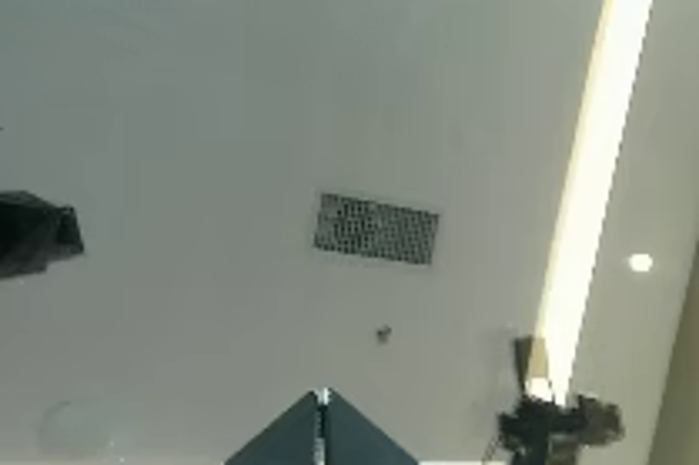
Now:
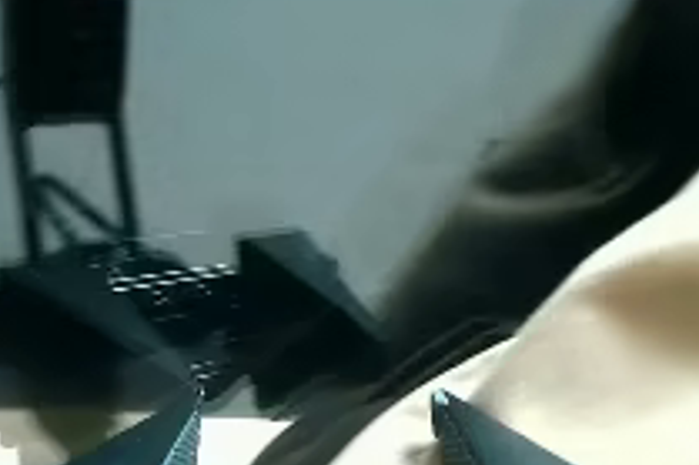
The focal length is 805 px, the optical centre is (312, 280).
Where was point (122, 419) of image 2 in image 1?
out of view
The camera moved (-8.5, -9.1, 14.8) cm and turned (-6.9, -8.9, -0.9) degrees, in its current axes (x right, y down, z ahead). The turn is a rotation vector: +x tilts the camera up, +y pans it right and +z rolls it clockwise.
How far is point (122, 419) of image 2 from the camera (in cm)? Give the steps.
In image 1: out of view, so can't triangulate
Depth by eye ≈ 16.7 cm
